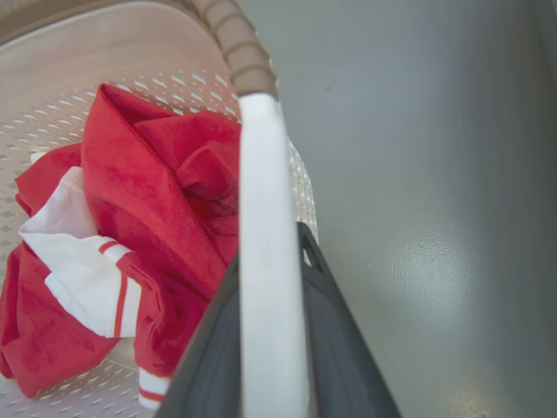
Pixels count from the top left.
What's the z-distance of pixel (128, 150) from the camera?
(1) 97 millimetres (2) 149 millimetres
2
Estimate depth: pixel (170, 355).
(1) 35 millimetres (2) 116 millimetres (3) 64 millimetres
2
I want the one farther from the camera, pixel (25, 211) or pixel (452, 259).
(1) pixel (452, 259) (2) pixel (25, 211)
2
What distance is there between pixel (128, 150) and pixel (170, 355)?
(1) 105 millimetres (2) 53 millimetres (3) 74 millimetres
1
